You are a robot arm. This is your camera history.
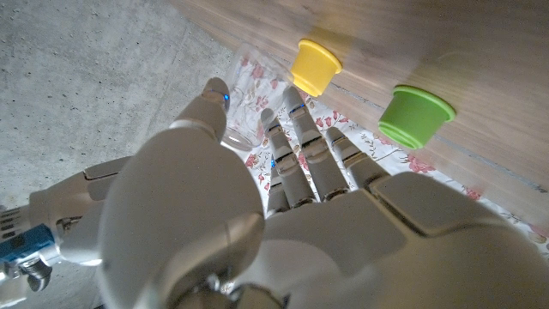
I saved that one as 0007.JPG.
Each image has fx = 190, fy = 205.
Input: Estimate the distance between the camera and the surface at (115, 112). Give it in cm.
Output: 64.5 cm
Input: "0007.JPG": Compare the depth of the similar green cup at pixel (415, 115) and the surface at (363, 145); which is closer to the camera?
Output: the similar green cup at pixel (415, 115)
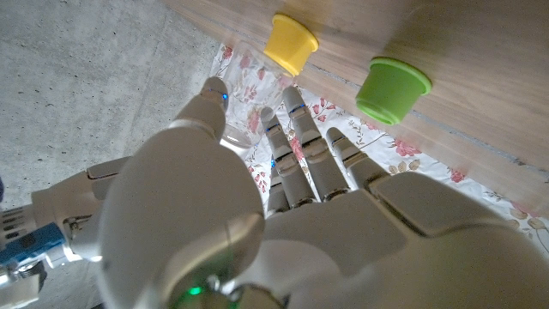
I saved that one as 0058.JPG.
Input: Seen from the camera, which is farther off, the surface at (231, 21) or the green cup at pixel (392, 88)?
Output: the surface at (231, 21)
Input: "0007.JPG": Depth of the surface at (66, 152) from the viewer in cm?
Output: 61.4 cm
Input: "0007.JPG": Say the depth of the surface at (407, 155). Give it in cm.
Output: 44.8 cm
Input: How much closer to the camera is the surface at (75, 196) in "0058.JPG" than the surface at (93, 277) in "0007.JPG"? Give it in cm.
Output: 77.9 cm
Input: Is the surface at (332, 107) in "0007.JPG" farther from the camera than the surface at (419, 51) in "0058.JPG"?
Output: yes
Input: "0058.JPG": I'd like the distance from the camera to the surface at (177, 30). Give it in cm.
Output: 67.0 cm
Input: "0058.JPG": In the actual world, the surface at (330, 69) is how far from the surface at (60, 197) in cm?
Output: 30.3 cm
